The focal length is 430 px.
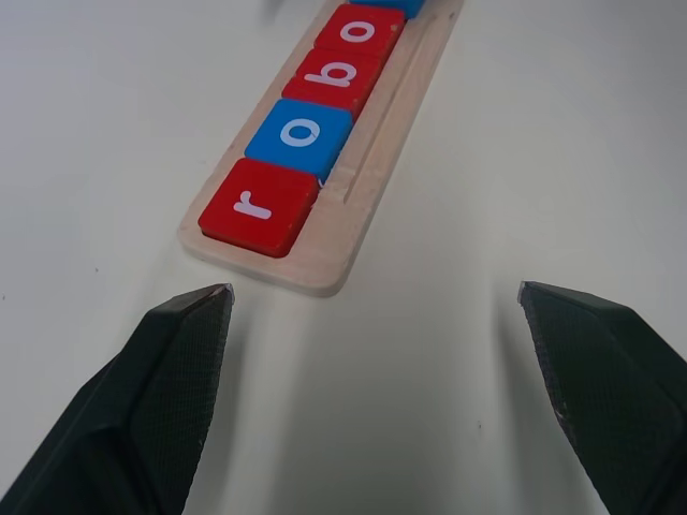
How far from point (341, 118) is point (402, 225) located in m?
0.044

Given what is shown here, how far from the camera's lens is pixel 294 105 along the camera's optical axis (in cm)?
15.7

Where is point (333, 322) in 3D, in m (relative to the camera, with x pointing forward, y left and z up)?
(0.132, 0.003, -0.020)

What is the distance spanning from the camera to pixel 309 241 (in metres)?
0.136

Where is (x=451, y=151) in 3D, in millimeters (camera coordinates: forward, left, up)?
(161, -41, 41)

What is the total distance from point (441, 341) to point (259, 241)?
6.3 centimetres

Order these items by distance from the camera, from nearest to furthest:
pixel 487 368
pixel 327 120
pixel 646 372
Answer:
1. pixel 646 372
2. pixel 487 368
3. pixel 327 120

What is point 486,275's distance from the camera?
13.6 cm

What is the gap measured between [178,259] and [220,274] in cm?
1.8

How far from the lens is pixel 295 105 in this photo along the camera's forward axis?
0.157 m

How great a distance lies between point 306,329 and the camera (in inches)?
5.18

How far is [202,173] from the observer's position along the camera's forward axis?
16.4 centimetres

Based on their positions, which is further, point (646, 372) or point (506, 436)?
point (506, 436)

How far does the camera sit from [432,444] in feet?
0.372

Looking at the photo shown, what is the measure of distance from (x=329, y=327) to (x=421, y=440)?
0.136 feet

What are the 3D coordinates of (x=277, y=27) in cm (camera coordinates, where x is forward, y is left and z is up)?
(20.4, 3.2, 11.3)

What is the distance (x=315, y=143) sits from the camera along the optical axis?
0.147 metres

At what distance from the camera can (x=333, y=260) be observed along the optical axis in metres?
0.135

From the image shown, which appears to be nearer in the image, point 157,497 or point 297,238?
point 157,497

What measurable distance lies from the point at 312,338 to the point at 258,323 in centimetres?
1.8

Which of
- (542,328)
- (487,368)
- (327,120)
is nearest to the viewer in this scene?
(542,328)

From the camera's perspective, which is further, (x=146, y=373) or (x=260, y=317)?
(x=260, y=317)

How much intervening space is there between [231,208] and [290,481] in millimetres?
82
